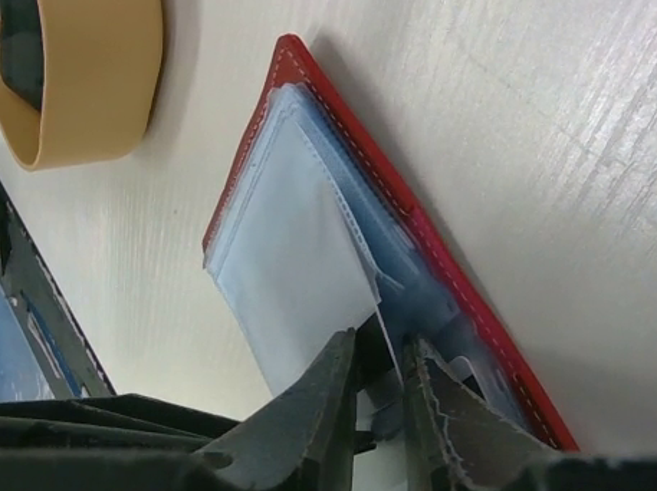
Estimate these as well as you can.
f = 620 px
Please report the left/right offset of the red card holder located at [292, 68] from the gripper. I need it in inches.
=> 0.9 in to the left.
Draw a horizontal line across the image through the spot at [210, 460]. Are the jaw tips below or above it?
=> Above.
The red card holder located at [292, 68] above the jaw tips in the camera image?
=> Yes.
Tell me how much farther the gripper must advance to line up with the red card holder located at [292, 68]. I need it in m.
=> 0.062 m.
